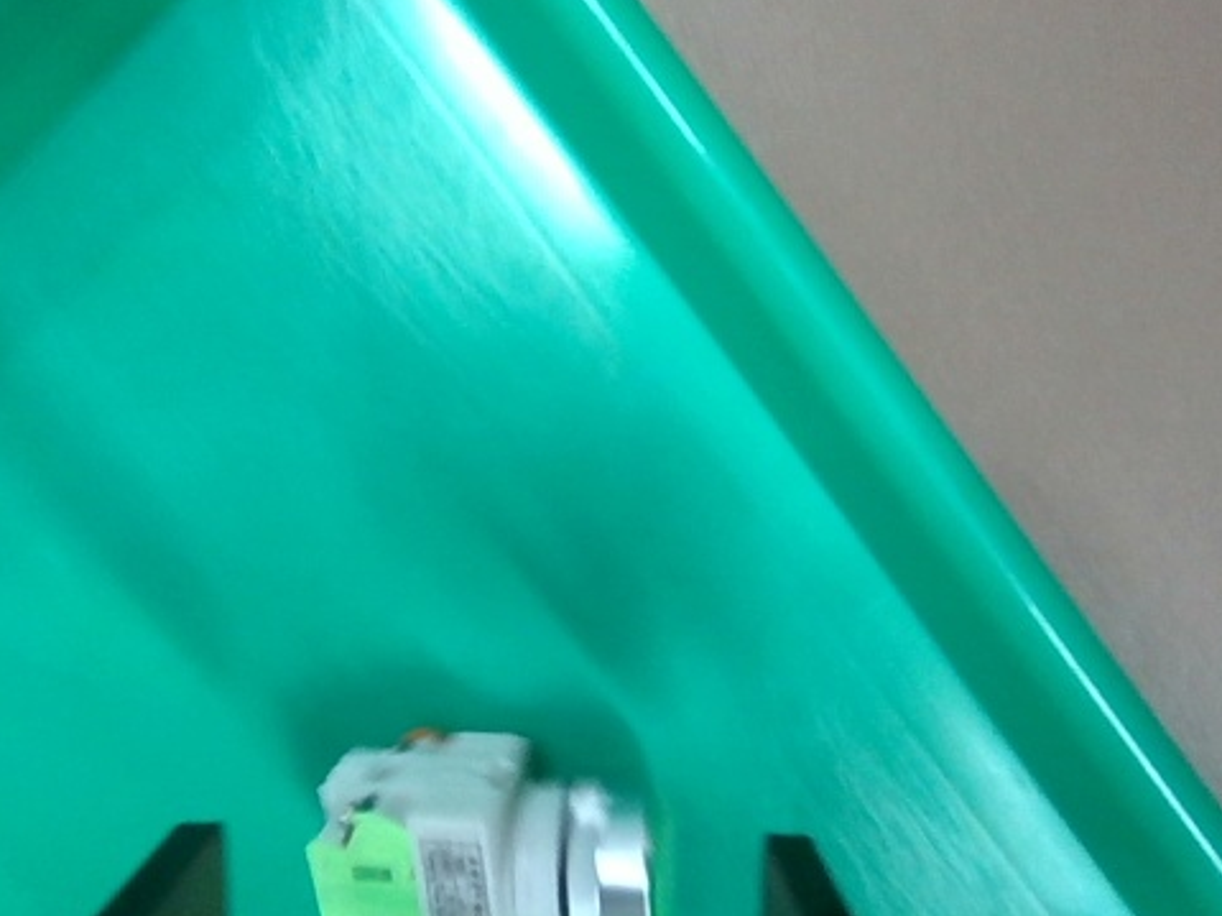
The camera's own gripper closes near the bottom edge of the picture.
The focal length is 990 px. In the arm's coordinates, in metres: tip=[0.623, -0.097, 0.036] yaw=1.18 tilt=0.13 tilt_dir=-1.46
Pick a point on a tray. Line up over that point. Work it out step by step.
Tray: at (246, 412)
Where the gripper would land: (501, 875)
Offset right in the picture ~ -0.053 m
Offset up in the picture ~ 0.080 m
Picture right, in the arm's axes = (cos(yaw), sin(yaw)) = (cos(1.18), sin(1.18)) = (0.381, 0.925)
Picture up, in the arm's axes = (-sin(yaw), cos(yaw)) = (-0.925, 0.381)
Move = offset right * picture right + offset up * picture up = -0.053 * (0.381, 0.925) + 0.080 * (-0.925, 0.381) = (-0.094, -0.019) m
Goal = tip + move = (0.623, -0.097) + (-0.094, -0.019) = (0.529, -0.116) m
Length of the move = sqrt((-0.094)**2 + (-0.019)**2) = 0.096 m
Already lined up (within 0.02 m)? 0.096 >= 0.02, so no
